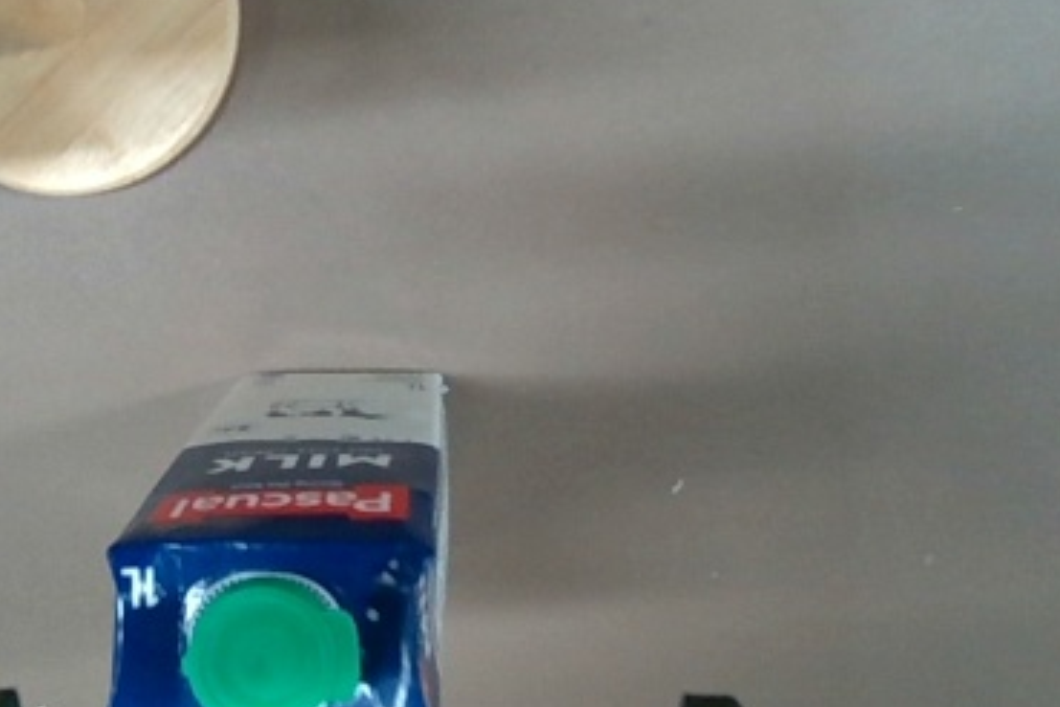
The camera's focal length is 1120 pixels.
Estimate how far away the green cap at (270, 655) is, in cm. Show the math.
True size ≈ 3.5 cm
Edges: (185, 655), (357, 655)
Size in pixels = 357 - 185 = 172 px
Distance from the camera = focal length × true size / size in pixels = 1120 × 3.5 / 172 = 22.8 cm
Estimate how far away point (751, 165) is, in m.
0.407
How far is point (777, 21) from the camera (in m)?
0.398
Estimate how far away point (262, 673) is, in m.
0.224
